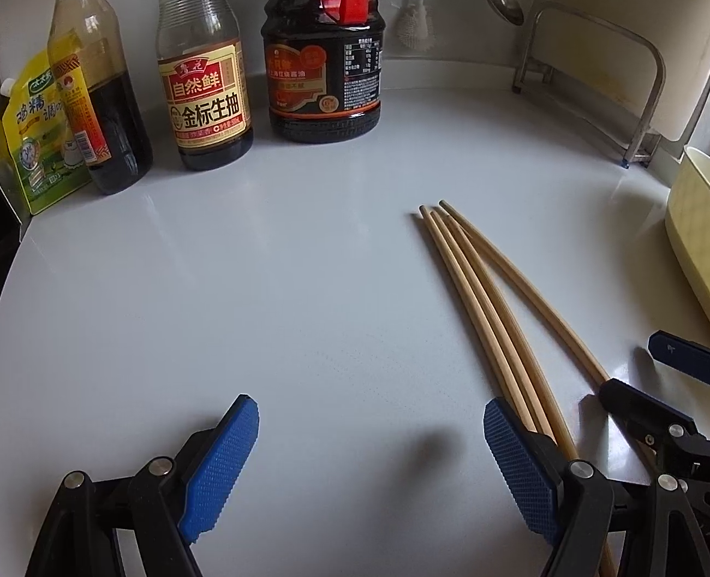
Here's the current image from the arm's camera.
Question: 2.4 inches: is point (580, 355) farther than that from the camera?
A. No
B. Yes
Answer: B.

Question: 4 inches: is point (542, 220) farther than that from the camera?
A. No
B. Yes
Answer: B.

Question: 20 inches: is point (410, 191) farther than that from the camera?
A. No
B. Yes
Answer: A.

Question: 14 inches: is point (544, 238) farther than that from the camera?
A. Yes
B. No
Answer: B.

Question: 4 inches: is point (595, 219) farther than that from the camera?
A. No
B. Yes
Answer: B.

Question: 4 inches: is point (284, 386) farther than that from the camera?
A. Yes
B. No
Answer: A.

